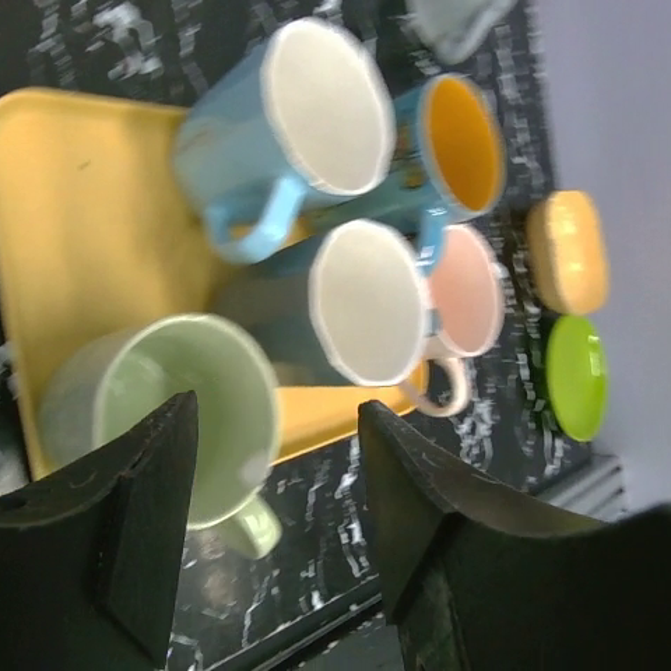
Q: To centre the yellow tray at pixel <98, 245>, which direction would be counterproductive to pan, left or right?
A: Right
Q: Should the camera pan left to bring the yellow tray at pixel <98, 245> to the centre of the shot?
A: Yes
